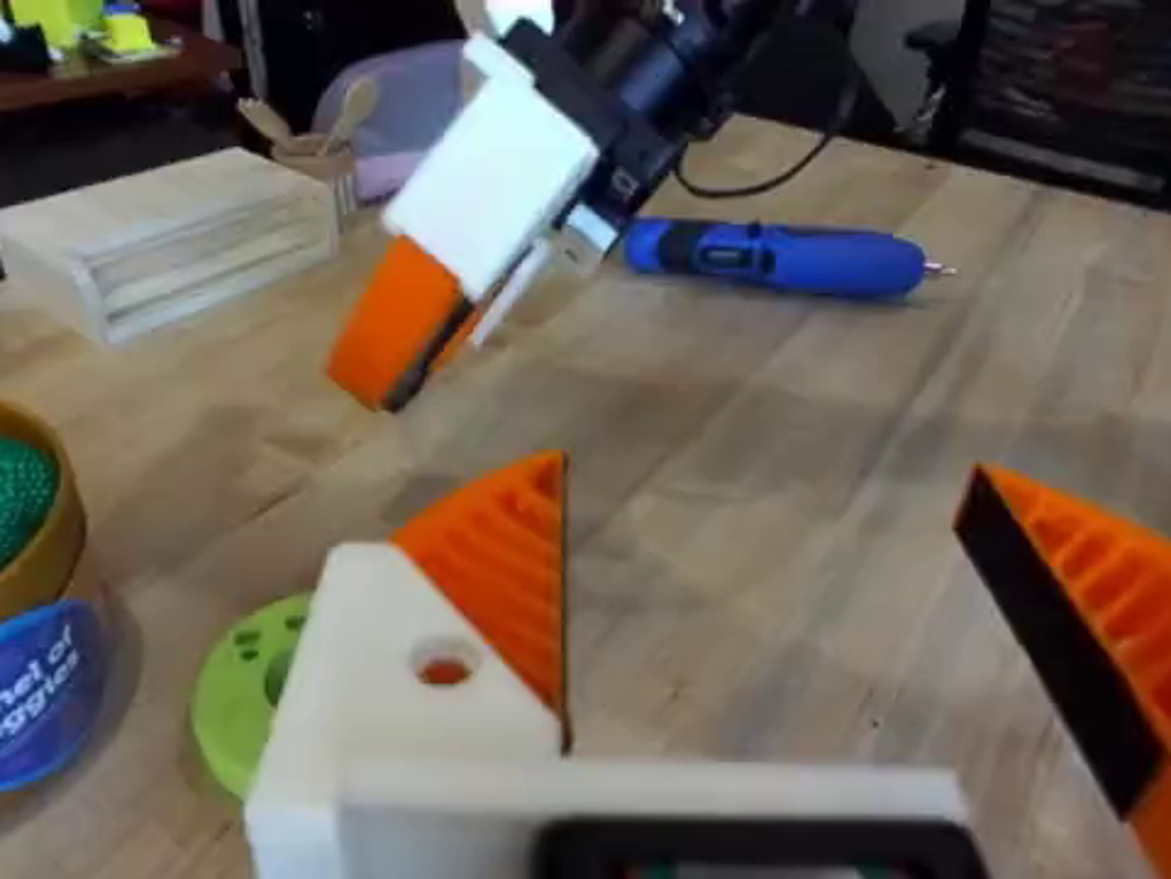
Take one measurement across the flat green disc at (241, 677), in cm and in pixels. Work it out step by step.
Real size ≈ 6.7 cm
Opposite edges: (210, 774), (265, 607)
Apparent size = √((265 − 210)² + (774 − 607)²) = 176 px
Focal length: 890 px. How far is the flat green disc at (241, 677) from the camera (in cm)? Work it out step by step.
Depth = focal length × real size ÷ apparent size = 890 × 6.7 ÷ 176 = 33.9 cm
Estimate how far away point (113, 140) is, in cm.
288.8
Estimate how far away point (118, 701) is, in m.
0.338
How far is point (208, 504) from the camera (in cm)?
43.2
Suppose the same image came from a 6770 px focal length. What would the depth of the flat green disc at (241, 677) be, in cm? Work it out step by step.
Depth = focal length × real size ÷ apparent size = 6770 × 6.7 ÷ 176 = 257.7 cm
